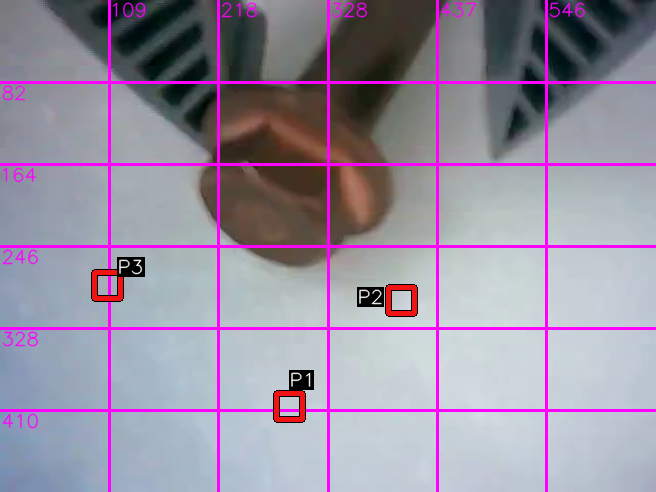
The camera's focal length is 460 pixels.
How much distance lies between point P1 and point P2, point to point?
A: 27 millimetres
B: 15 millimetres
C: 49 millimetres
C
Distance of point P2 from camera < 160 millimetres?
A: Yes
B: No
A
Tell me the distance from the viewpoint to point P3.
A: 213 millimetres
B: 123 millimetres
B
